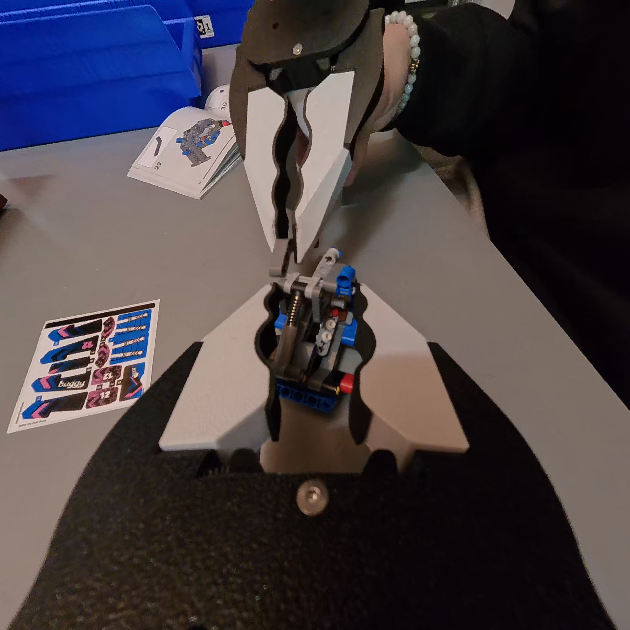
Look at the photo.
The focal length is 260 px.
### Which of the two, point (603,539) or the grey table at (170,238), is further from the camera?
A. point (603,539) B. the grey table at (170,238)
B

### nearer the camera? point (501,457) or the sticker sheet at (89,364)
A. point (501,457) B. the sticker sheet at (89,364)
A

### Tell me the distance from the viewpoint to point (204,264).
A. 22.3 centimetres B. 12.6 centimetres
A

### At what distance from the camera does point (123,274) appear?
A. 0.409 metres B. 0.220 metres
B

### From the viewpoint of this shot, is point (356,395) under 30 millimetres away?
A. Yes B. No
B

